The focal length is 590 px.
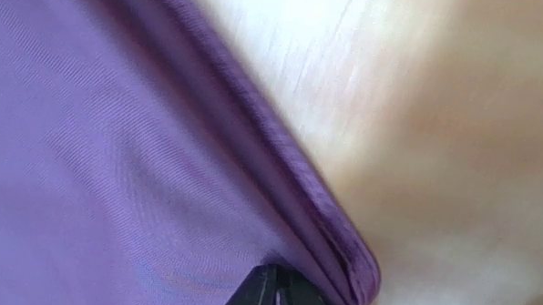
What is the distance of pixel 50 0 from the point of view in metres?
0.134

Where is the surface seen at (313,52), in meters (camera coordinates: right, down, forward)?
(0.008, -0.020, 0.119)

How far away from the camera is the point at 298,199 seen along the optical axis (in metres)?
0.133

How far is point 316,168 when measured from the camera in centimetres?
13.2

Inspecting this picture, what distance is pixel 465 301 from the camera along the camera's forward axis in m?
0.133

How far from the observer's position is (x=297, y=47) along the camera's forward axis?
12.0 centimetres

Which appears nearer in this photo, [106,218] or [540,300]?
[540,300]

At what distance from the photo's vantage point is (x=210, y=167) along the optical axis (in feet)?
0.451

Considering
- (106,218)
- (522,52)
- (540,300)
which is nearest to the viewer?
(522,52)

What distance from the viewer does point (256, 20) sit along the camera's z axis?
0.395 feet

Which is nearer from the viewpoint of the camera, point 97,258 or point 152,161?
point 152,161

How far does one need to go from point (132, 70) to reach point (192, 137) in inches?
0.78

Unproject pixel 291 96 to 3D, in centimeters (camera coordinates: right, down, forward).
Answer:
(0.4, -1.1, 12.5)

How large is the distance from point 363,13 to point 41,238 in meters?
0.121

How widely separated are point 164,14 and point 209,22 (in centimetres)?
1.0

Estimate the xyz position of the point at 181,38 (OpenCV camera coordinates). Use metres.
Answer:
(-0.019, -0.024, 0.128)

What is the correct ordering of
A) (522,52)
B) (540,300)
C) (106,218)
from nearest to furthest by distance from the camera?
(522,52) → (540,300) → (106,218)

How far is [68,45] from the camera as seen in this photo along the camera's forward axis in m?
0.138

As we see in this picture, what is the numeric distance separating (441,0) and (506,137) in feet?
0.094

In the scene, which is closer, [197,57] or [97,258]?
[197,57]

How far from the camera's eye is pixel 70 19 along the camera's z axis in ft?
0.440
